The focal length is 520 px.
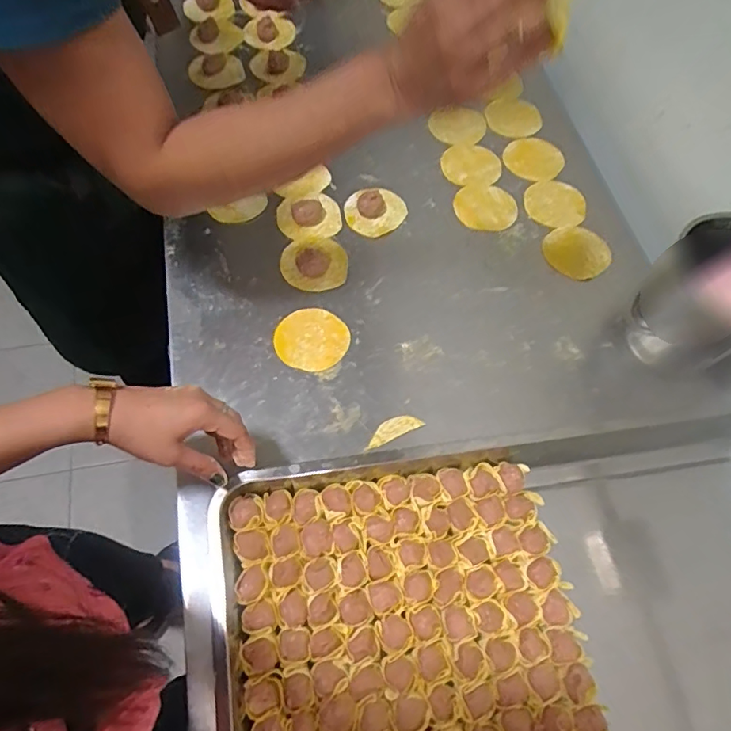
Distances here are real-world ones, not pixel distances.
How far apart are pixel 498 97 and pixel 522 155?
0.107m

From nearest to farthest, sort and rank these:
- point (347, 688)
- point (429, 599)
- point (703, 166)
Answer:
point (347, 688) → point (429, 599) → point (703, 166)

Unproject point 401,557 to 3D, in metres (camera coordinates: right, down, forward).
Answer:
(0.032, 0.177, 0.475)

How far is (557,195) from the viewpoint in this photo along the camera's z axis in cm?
72.0

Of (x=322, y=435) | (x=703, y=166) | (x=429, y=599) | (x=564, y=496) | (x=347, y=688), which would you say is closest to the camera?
(x=347, y=688)

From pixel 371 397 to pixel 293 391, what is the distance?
0.086m

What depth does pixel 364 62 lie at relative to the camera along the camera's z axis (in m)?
0.414

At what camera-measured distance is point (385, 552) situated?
47.4 cm

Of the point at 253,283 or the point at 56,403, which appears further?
the point at 253,283

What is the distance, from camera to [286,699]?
0.409 meters

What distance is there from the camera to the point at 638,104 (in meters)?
0.685

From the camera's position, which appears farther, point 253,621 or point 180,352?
point 180,352

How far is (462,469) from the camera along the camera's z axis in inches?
20.38

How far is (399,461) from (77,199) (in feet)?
1.529

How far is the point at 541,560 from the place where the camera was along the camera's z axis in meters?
0.478

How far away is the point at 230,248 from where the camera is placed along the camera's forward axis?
2.150 ft

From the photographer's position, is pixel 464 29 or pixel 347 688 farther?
pixel 347 688

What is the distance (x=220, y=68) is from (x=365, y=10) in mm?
367

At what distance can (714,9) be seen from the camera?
2.013ft

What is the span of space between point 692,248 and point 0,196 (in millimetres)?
749

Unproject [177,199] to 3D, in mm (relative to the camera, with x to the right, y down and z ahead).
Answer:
(-167, -146, 464)

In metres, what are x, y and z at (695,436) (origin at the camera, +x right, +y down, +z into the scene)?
(0.338, 0.074, 0.553)

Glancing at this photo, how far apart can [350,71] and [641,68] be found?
0.457 m
